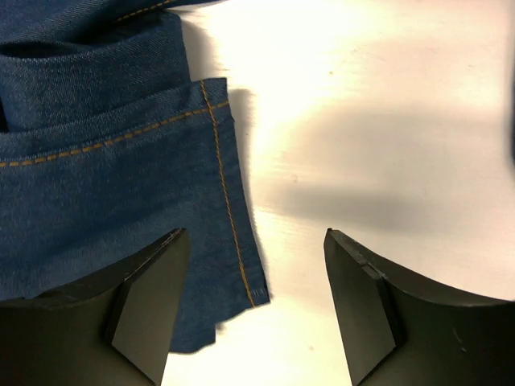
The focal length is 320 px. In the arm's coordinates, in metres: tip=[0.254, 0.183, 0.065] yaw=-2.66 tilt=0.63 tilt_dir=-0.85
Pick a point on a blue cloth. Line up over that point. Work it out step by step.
Blue cloth: at (118, 153)
Spot straight below the gripper: (271, 200)
Gap right in the image: about -0.086 m
Gap up in the image: about 0.034 m
Image right, in the arm's axes = (cos(yaw), sin(yaw)) = (cos(-2.66), sin(-2.66)) = (-0.886, -0.463)
Image up, in the arm's axes = (-sin(yaw), cos(yaw)) = (0.463, -0.886)
Move = gap right * image right + gap up * image up = -0.086 * (-0.886, -0.463) + 0.034 * (0.463, -0.886) = (0.092, 0.010) m
New position = tip + move = (0.254, 0.183) + (0.092, 0.010) = (0.346, 0.193) m
Length of the move = sqrt(0.092^2 + 0.010^2) = 0.093 m
Lined up before the move (within 0.02 m)? 0.093 >= 0.02, so no
